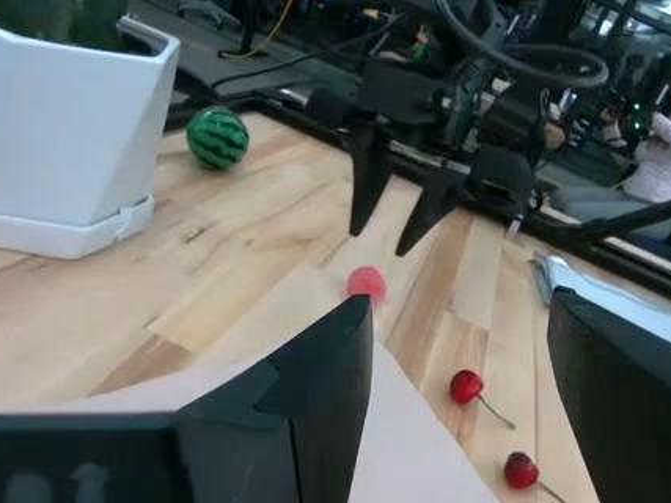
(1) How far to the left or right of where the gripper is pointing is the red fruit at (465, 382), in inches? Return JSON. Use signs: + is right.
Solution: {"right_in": 1.1}
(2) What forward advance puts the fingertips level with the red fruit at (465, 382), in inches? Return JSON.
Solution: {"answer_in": 7.9}
